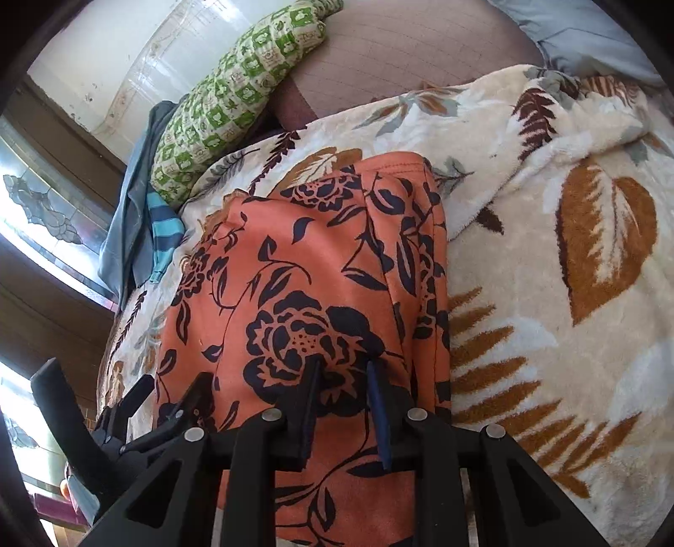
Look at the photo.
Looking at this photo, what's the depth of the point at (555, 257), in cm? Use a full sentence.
Looking through the camera, the point at (555, 257) is about 12.6 cm away.

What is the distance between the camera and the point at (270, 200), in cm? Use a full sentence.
The point at (270, 200) sits 19.6 cm from the camera.

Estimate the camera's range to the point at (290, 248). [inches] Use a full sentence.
The distance from the camera to the point at (290, 248) is 6.5 in.

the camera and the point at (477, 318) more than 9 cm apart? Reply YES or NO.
YES.

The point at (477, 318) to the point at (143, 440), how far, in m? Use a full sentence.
The segment joining the point at (477, 318) and the point at (143, 440) has a length of 0.231 m.

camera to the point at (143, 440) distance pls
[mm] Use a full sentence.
From where the picture was taken, the point at (143, 440) is about 115 mm away.

